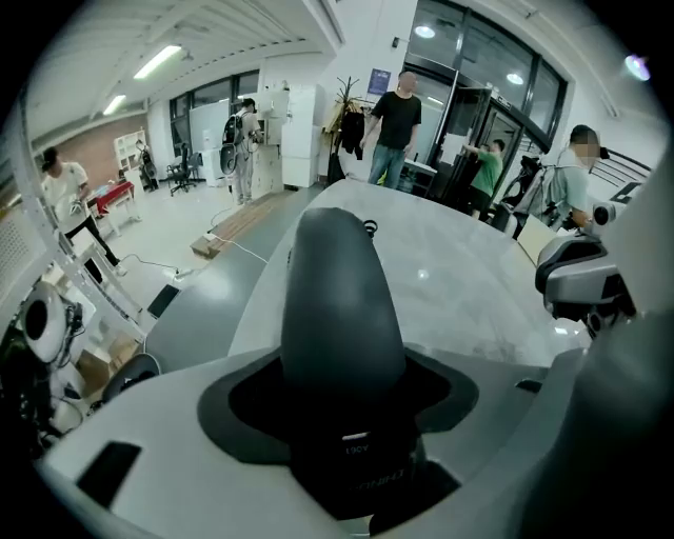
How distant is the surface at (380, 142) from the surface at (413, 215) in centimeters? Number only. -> 180
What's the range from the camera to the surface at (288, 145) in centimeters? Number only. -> 208
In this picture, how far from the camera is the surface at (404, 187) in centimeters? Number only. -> 268
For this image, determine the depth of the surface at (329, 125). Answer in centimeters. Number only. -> 186
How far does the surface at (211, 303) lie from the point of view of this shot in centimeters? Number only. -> 82
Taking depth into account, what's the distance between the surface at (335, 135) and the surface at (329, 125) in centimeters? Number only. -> 19
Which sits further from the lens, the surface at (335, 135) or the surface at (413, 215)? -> surface at (335, 135)
